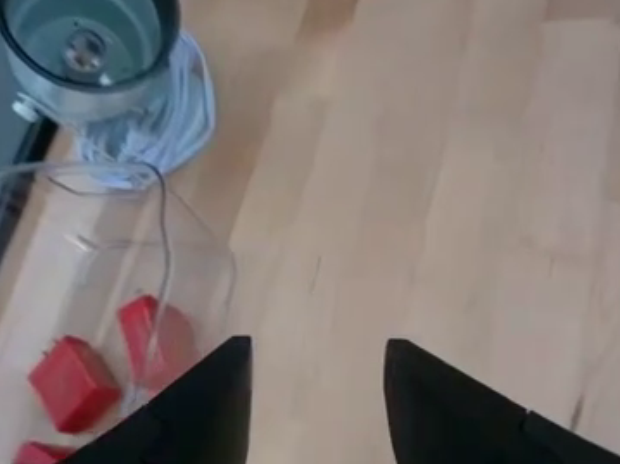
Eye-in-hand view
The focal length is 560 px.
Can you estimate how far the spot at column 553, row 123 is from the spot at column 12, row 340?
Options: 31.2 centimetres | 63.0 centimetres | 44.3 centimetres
44.3 centimetres
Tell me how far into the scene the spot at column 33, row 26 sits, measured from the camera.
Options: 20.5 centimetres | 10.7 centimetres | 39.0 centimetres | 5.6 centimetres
39.0 centimetres
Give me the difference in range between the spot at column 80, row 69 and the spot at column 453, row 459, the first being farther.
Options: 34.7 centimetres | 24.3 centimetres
34.7 centimetres
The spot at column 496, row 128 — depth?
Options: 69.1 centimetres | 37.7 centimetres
37.7 centimetres
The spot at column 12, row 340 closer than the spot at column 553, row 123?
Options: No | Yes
No
